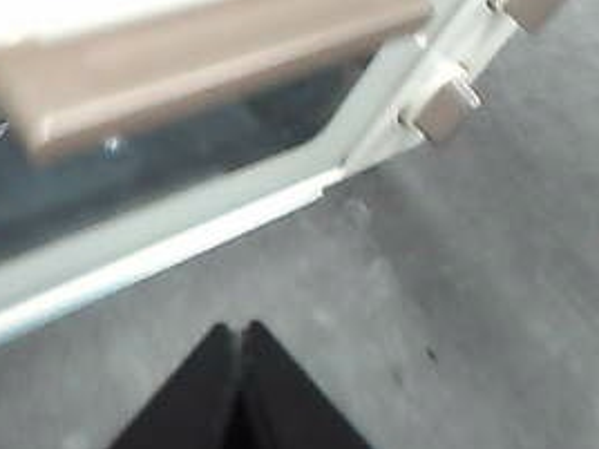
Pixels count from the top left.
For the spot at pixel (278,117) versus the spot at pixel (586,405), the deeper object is the spot at pixel (586,405).
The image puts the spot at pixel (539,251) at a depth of 54 cm.
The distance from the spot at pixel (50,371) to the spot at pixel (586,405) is 25 cm.
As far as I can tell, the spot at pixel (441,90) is 44 cm from the camera.
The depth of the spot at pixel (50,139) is 22 cm.
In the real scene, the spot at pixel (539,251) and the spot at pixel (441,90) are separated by 14 cm, point to point.
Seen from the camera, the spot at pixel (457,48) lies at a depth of 42 cm.
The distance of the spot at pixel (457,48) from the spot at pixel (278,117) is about 9 cm.
